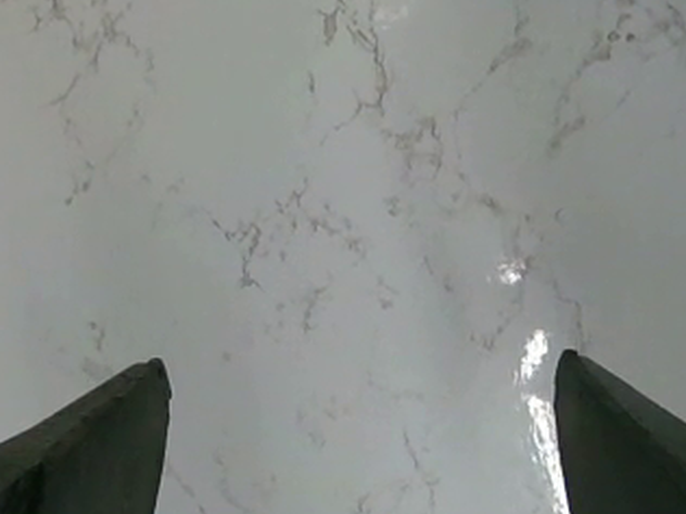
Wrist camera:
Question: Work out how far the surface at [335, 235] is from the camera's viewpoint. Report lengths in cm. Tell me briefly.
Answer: The surface at [335, 235] is at a depth of 31 cm.

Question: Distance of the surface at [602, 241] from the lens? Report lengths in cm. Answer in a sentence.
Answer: The distance from the camera to the surface at [602, 241] is 28 cm.

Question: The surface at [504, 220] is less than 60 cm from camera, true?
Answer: Yep

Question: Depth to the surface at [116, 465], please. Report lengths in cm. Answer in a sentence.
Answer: The surface at [116, 465] has a depth from the camera of 12 cm.

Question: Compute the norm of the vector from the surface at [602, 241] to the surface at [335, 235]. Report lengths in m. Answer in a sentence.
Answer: A straight line from the surface at [602, 241] to the surface at [335, 235] would be 0.09 m long.

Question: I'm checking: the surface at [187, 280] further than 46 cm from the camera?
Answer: Nope

